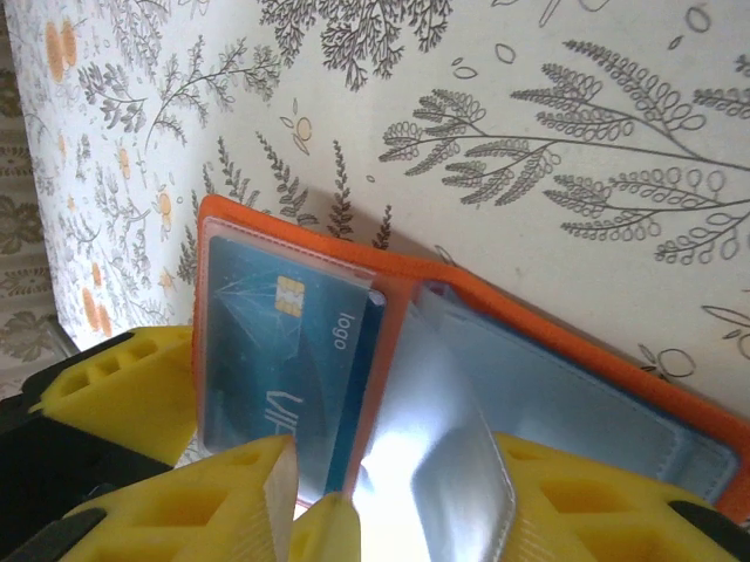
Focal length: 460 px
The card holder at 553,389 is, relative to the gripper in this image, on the right.
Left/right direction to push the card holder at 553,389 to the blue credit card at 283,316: left.
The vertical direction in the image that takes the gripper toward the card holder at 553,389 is up.
